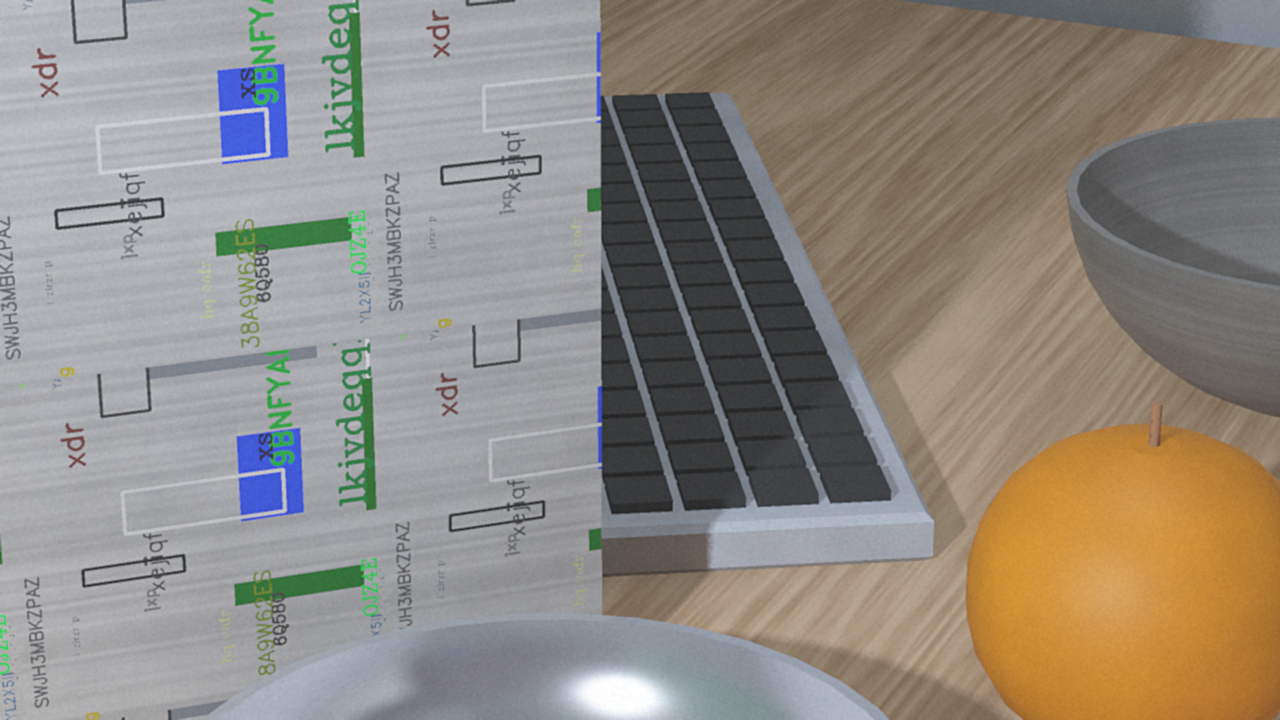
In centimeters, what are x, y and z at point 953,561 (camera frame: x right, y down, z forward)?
(8.1, 5.2, 80.2)

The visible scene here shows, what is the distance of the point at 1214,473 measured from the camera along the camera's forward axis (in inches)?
26.80

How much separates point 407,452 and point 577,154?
7.7 centimetres

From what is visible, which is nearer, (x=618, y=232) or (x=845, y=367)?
(x=845, y=367)

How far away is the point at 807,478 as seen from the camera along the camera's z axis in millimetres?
809

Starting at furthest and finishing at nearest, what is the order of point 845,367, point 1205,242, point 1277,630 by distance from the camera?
point 1205,242 → point 845,367 → point 1277,630

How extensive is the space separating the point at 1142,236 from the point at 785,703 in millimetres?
325

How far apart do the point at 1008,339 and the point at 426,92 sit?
12.73 inches

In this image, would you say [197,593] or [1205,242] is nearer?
[197,593]

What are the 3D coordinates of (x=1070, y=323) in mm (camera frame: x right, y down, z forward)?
(133, -11, 954)

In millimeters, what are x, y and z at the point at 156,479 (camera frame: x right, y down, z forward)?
(-106, 26, 676)

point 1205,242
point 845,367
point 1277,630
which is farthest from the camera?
point 1205,242

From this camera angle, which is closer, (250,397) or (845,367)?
(250,397)

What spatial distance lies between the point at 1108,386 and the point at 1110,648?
0.25 m

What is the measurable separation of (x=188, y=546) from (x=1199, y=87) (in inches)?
23.56

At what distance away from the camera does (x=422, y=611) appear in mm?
711

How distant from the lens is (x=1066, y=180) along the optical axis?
1076 millimetres

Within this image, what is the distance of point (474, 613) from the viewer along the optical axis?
28.19 inches

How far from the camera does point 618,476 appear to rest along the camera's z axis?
2.665 feet

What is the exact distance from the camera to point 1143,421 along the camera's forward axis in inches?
34.85

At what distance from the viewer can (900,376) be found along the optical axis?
0.92 m

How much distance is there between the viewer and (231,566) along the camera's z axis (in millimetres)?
690

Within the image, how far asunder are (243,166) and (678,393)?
230 mm
